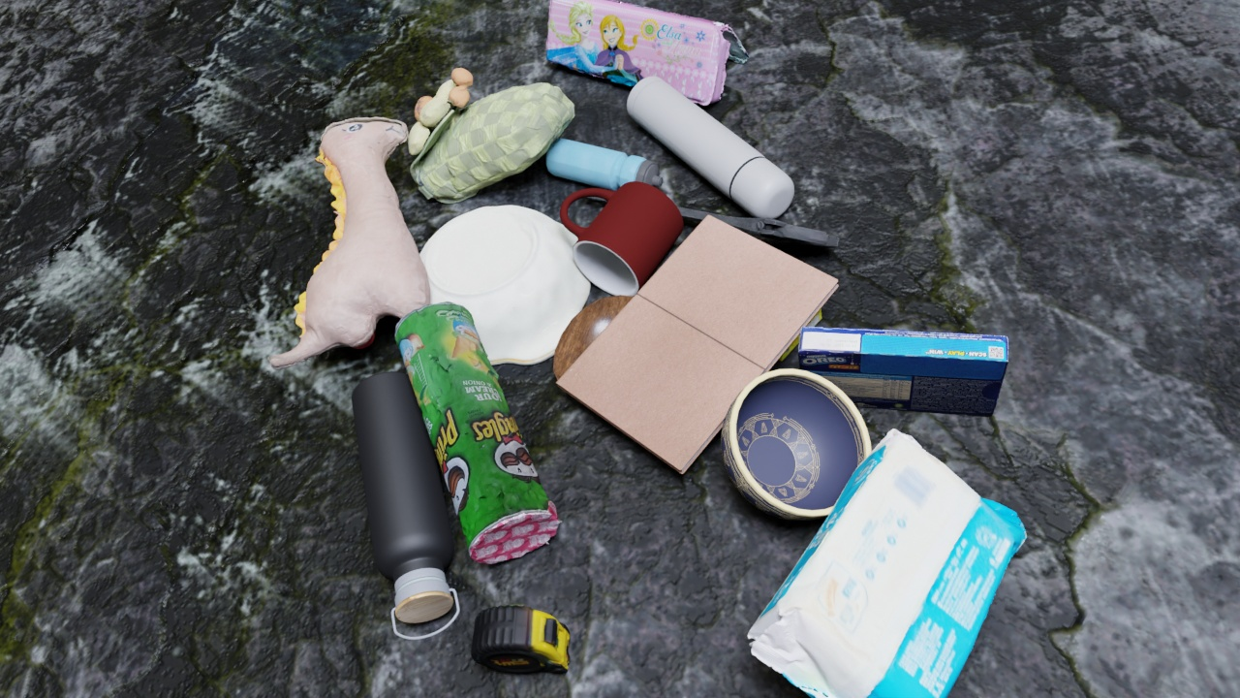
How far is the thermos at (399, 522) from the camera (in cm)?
71.8
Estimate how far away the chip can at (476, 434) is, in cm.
72.9
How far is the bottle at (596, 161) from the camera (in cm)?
92.2
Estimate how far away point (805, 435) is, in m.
0.643
